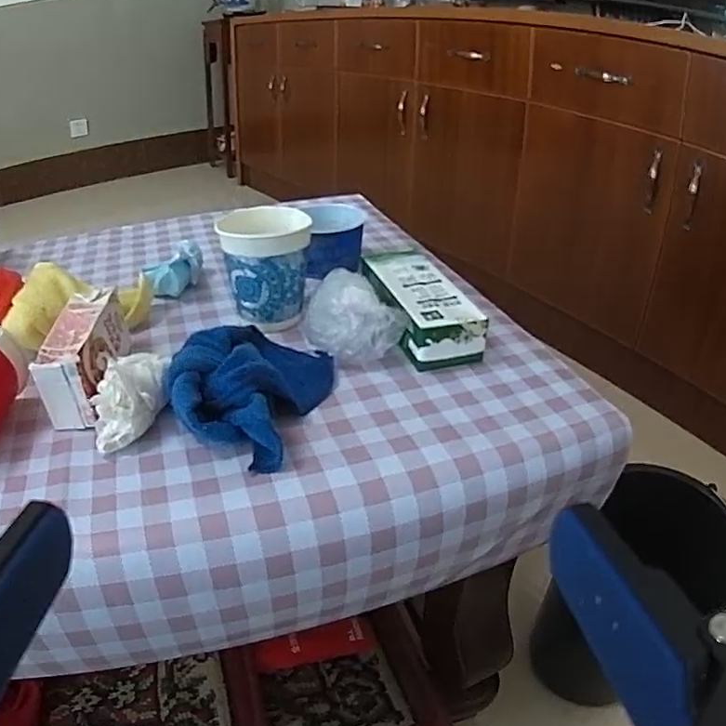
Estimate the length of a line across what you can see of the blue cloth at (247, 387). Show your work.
Actual size ~ 8.2 cm
Edge pixels: (180, 348), (290, 413)
Size in pixels = sqrt((290 - 180)**2 + (413 - 348)**2) = 128 px
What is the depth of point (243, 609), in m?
0.287
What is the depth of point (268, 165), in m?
2.238
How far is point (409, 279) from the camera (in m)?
0.439
